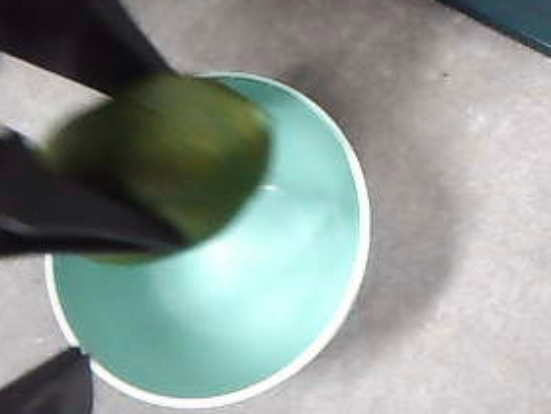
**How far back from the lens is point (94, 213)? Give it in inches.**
9.0

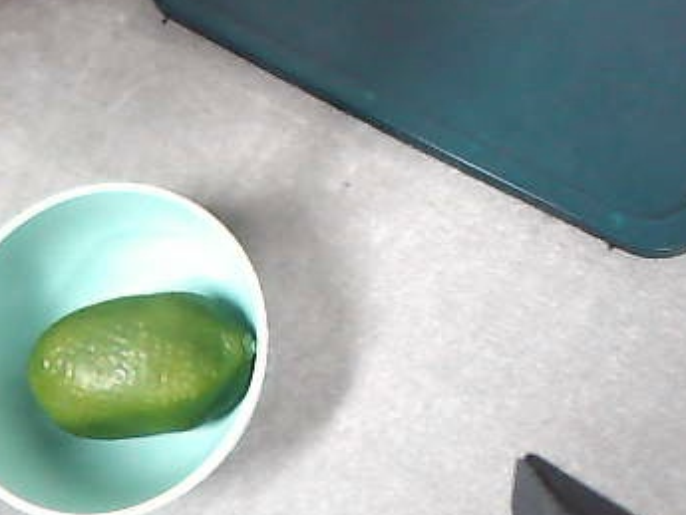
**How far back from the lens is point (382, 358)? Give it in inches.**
13.6

